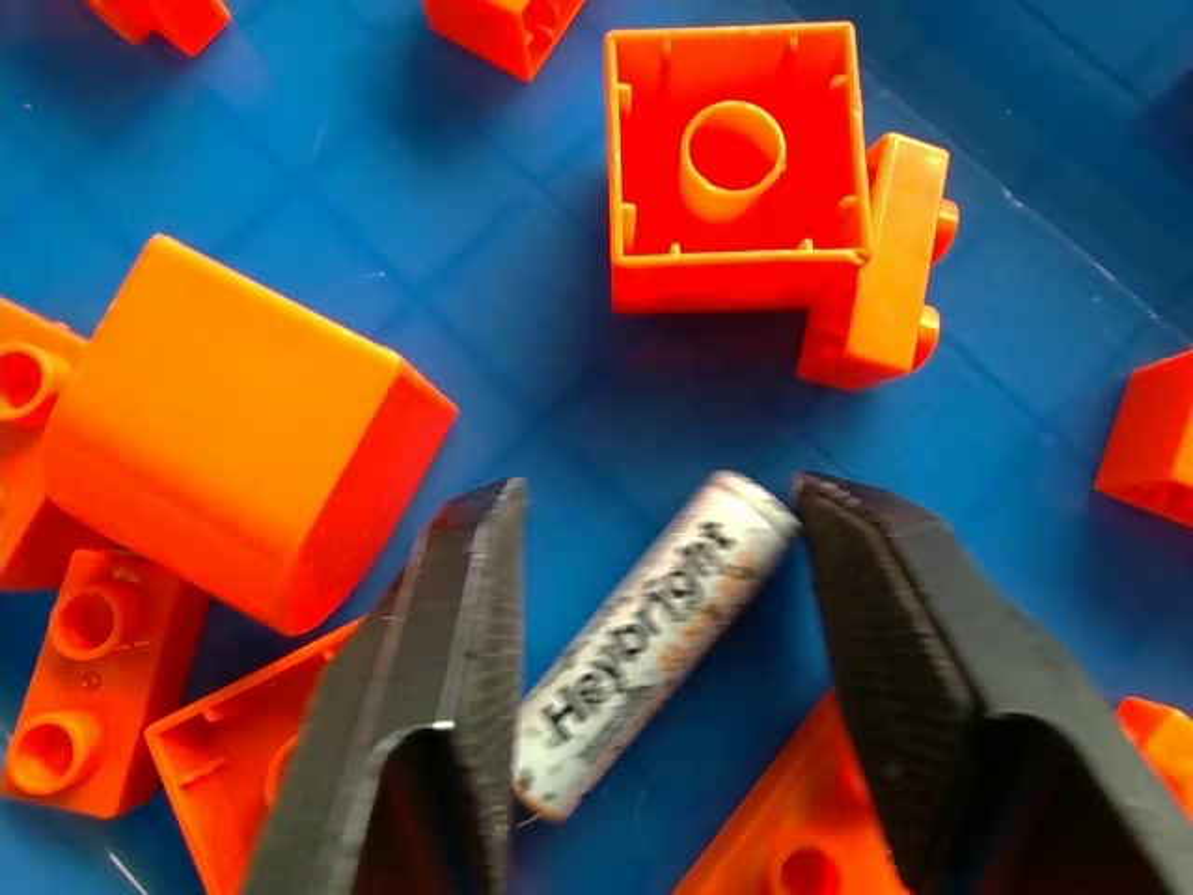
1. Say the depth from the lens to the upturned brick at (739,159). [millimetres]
102 mm
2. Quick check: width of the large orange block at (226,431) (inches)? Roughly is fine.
2 in
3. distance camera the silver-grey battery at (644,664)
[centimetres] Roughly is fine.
9 cm
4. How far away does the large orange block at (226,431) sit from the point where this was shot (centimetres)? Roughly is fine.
9 cm
